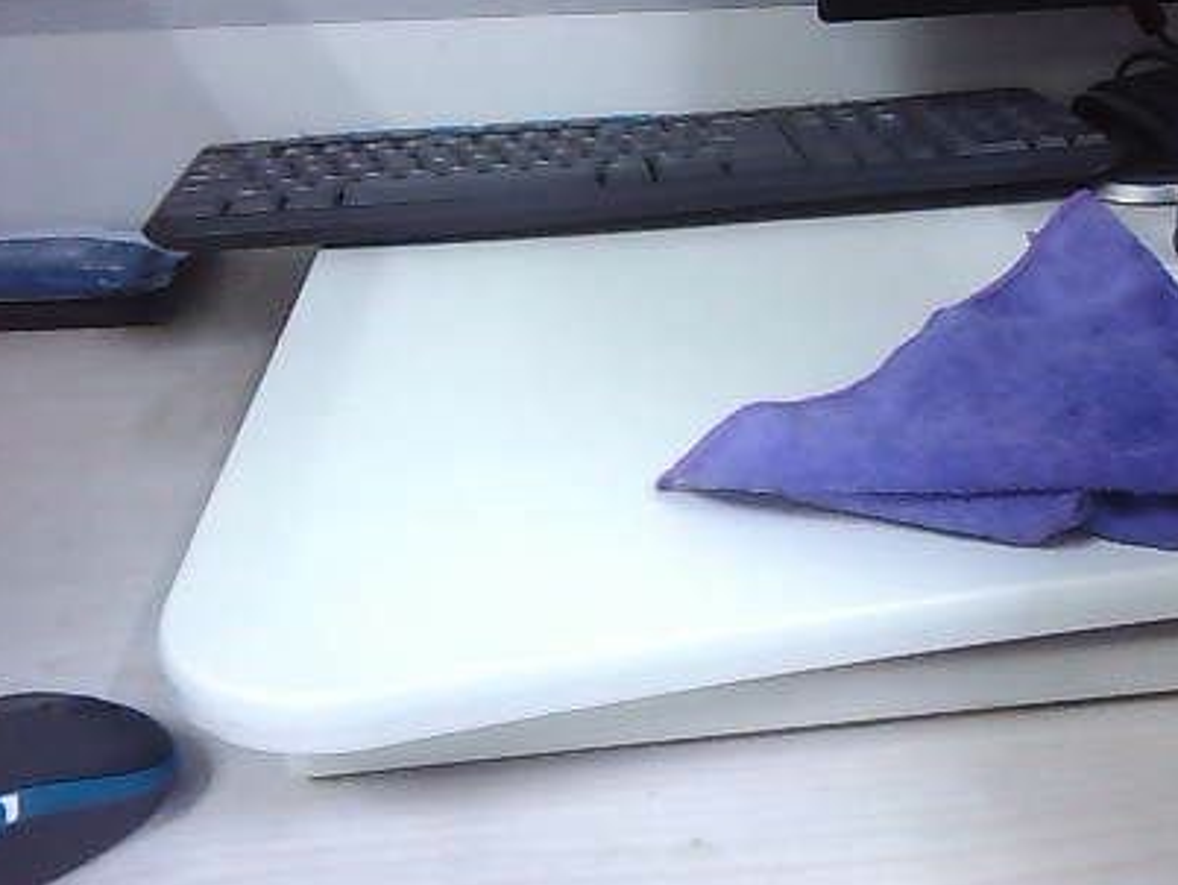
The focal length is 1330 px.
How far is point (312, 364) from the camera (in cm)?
48.7
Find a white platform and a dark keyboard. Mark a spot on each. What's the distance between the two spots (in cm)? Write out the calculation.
White platform: pixel (438, 561), depth ~ 37.2 cm
Dark keyboard: pixel (622, 171), depth ~ 62.6 cm
Offset in the image plane ~ 17.2 cm
Depth offset = 62.6 - 37.2 = 25.4 cm
Straight-line distance = sqrt(offset in the image plane**2 + depth offset**2) = sqrt(17.2**2 + 25.4**2) = 30.7 cm
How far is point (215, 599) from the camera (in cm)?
35.5
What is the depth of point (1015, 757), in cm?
38.1
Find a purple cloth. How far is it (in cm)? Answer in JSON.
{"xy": [1065, 400], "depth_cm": 37.7}
